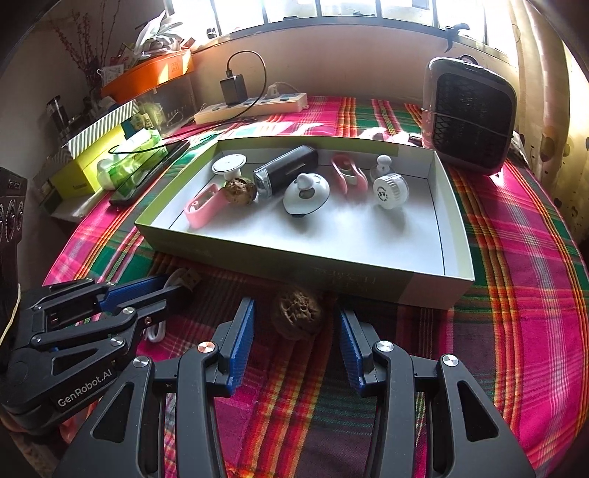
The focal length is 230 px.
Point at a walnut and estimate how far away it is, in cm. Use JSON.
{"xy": [297, 316], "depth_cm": 10.4}
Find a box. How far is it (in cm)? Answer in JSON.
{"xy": [408, 254], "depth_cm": 14.3}
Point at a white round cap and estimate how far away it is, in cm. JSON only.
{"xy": [391, 189], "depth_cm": 15.5}
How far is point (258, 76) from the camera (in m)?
0.465
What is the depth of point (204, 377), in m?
0.062
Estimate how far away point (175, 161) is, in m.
0.305
